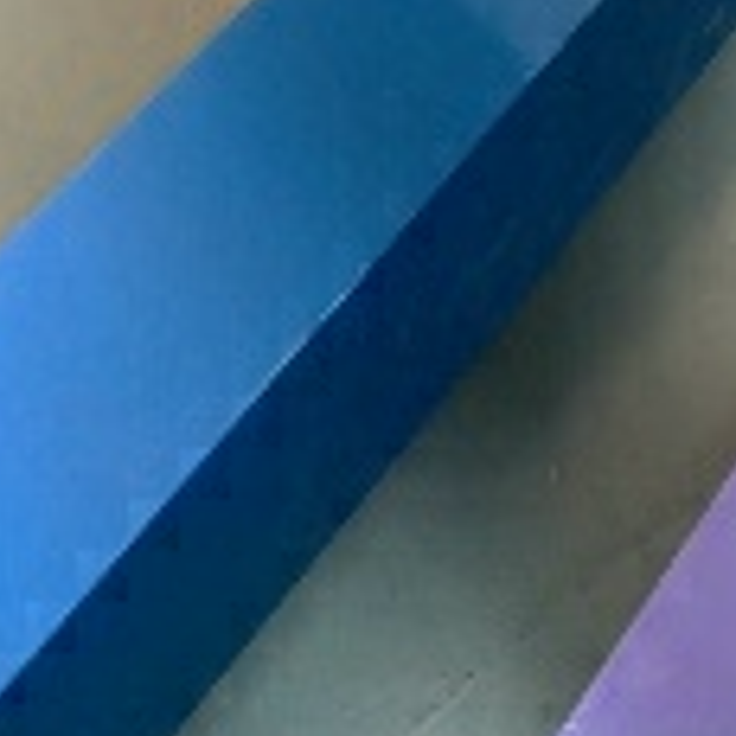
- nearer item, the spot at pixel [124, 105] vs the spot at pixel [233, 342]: The spot at pixel [233, 342].
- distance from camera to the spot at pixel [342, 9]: 0.14m.
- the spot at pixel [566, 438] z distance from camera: 0.15m.
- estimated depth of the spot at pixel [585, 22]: 0.13m.
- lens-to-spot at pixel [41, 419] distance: 0.12m.
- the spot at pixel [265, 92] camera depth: 0.13m.
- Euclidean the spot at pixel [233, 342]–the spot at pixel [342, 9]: 0.04m.
